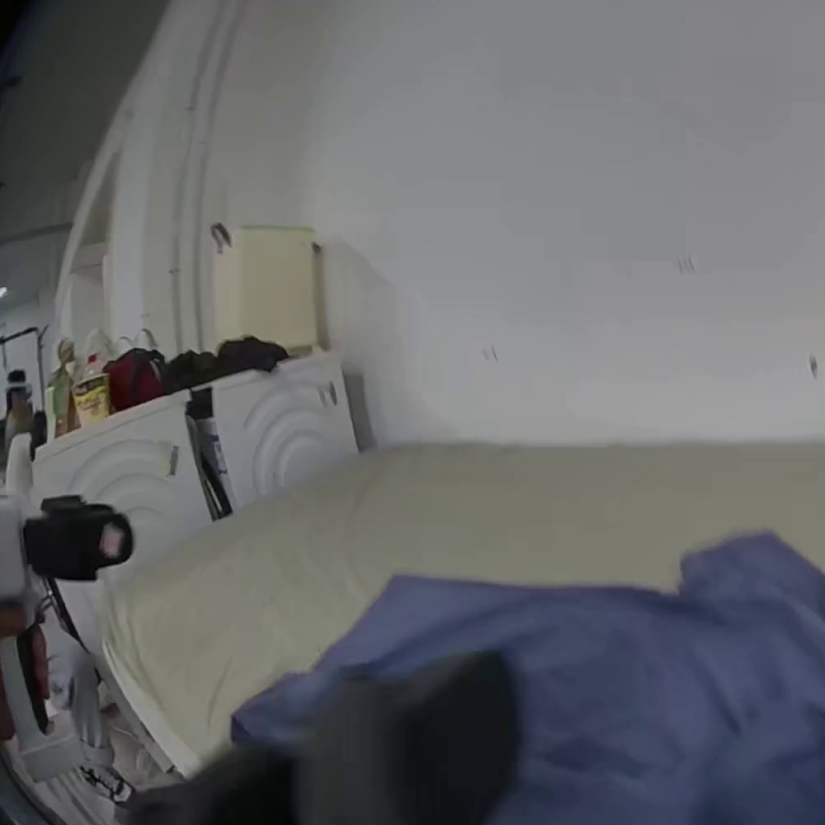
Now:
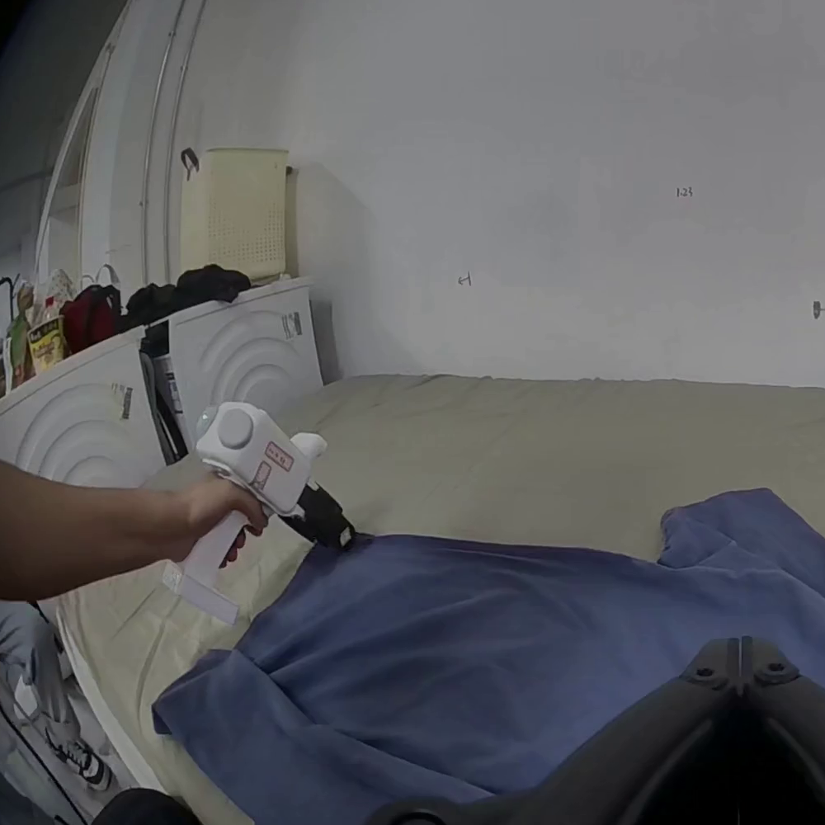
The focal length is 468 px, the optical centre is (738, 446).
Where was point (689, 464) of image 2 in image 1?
[701, 513]
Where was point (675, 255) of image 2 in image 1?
[680, 324]
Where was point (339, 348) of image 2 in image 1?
[372, 417]
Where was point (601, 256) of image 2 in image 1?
[613, 328]
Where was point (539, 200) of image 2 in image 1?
[552, 278]
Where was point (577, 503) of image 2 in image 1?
[605, 550]
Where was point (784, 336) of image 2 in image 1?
[784, 392]
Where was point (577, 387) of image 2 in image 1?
[598, 450]
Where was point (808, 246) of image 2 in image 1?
[800, 308]
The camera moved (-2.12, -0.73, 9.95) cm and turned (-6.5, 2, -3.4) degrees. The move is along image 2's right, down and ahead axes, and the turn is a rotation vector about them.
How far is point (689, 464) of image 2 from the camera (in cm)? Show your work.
In image 1: (701, 513)
Lens distortion: small
Without the rotation = (701, 513) rotated by (6.5, -2, 3.4) degrees = (683, 457)
Shift in y = 457 - 464 = -7 px, too small to triangulate
Depth by eye ≈ 69.9 cm
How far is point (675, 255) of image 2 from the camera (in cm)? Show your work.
In image 1: (680, 324)
Lens distortion: too large to triangulate
Depth by eye ≈ 112.0 cm
